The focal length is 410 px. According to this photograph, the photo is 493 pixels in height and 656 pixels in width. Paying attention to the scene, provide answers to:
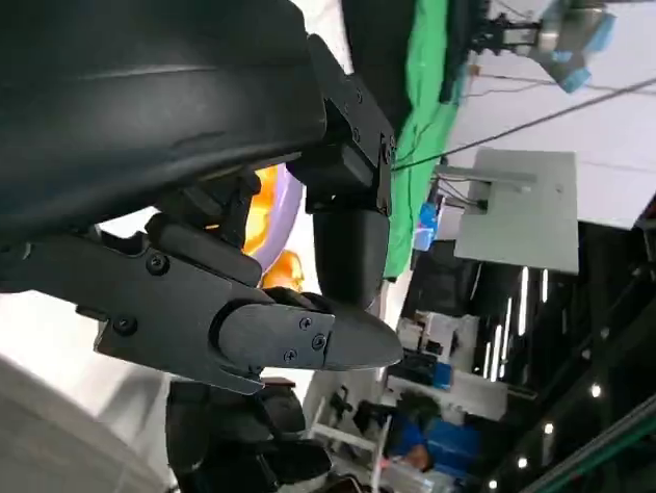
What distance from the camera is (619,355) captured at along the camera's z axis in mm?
2864

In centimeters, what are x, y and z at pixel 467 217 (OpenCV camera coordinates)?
(43.3, -9.0, 127.0)

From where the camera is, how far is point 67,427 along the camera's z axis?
3.657ft

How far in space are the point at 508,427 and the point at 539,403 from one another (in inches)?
17.81

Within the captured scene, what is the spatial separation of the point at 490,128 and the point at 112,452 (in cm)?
194.3

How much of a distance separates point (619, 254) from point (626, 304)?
0.629 m

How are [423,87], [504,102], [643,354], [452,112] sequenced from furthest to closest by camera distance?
1. [643,354]
2. [504,102]
3. [452,112]
4. [423,87]

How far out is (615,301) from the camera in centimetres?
326.9

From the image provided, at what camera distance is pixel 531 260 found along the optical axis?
113.1 cm

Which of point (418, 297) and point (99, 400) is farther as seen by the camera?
point (418, 297)

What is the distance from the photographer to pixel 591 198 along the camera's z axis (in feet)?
6.186

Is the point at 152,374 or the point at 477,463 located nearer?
the point at 152,374

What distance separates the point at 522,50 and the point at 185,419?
106.2 cm

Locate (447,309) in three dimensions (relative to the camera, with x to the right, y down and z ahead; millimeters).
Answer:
(642, 339, 2191)

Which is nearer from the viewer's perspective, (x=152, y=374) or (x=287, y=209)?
(x=152, y=374)

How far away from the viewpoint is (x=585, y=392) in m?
3.274

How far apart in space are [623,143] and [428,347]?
12.730 ft

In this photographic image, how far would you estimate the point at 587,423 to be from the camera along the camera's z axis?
10.793ft

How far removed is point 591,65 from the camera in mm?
1516

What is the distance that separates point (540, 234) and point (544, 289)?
369.5 centimetres

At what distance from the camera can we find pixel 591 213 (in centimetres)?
194.8

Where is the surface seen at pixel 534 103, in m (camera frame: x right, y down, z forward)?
(0.869, -0.604, 1.701)

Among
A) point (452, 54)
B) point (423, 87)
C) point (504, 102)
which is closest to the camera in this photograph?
point (423, 87)
